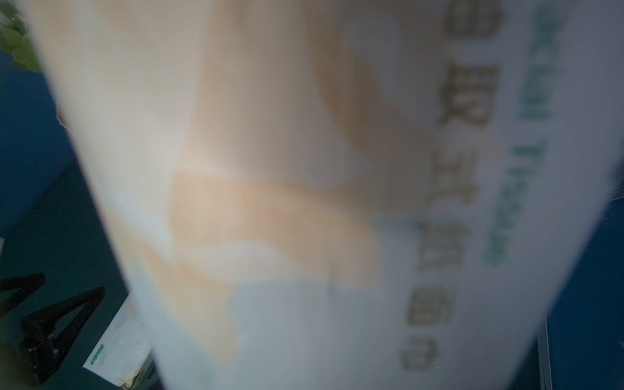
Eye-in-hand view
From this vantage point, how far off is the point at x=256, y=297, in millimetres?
Approximately 68 mm.

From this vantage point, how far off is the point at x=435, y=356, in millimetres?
Approximately 97 mm.

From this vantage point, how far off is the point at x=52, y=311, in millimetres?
Approximately 231 mm.

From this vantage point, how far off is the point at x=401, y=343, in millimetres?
Approximately 65 mm.

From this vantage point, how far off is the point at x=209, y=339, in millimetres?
Approximately 96 mm.

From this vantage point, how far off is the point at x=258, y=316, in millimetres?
Approximately 67 mm.

